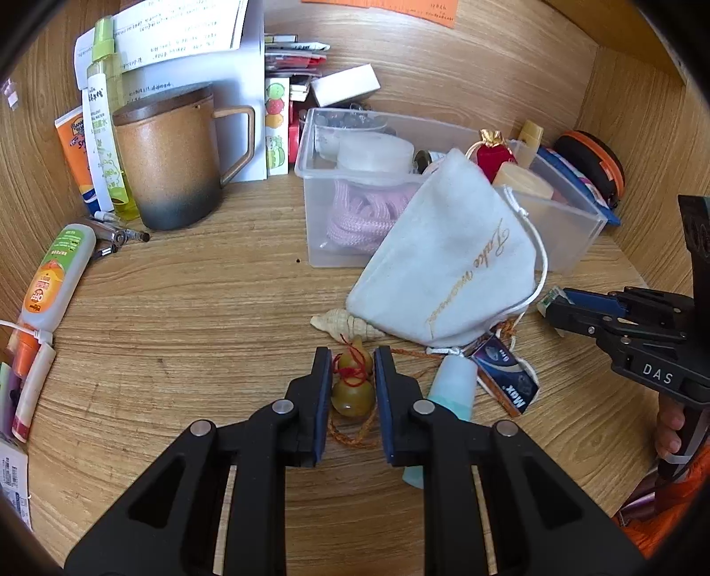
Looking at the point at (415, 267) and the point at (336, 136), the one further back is the point at (336, 136).
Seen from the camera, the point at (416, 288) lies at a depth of 0.147 metres.
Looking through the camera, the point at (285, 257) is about 0.188 metres away.
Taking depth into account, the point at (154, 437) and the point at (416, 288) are 0.164 metres apart.
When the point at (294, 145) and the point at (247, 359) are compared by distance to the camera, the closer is the point at (247, 359).
